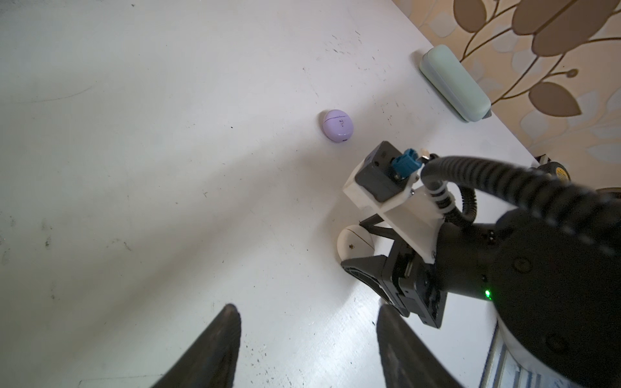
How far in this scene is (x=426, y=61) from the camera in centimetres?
47.5

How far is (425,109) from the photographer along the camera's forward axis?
0.45 meters

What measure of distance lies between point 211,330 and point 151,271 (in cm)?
17.3

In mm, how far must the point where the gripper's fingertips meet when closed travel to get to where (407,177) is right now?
113

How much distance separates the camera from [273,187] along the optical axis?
275 millimetres

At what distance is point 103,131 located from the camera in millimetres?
230

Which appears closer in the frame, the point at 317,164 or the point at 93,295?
the point at 93,295

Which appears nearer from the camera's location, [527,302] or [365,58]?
[527,302]

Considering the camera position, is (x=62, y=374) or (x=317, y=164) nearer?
(x=62, y=374)

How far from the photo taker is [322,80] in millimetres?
376

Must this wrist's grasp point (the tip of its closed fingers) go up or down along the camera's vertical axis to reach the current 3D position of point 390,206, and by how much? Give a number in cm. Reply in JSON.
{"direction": "up", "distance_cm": 4.2}

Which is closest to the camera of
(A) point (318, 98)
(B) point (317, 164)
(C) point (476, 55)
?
(B) point (317, 164)

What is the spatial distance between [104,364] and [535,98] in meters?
0.89

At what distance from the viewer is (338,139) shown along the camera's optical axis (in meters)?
0.33

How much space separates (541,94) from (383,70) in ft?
1.40

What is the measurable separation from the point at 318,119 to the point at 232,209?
187mm

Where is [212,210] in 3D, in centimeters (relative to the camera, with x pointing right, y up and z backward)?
(-10.8, -1.8, -24.0)

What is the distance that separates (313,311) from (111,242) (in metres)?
0.21

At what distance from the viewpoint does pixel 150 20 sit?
30.0 centimetres

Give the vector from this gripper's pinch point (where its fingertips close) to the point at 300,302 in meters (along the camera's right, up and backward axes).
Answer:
(-0.010, -0.061, -0.144)

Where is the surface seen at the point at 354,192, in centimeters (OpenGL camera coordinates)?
(3.6, 0.0, -17.7)

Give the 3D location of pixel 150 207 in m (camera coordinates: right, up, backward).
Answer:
(-0.163, -0.014, -0.221)

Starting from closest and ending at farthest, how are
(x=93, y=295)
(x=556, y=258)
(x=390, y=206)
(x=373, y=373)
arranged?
(x=556, y=258) < (x=390, y=206) < (x=93, y=295) < (x=373, y=373)

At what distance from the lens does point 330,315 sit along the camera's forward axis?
0.800 ft

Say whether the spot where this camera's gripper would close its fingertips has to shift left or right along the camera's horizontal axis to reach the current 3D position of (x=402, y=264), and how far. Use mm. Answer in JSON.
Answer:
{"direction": "right", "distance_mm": 81}

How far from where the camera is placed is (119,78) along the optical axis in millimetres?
256

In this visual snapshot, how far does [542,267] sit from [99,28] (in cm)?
46.1
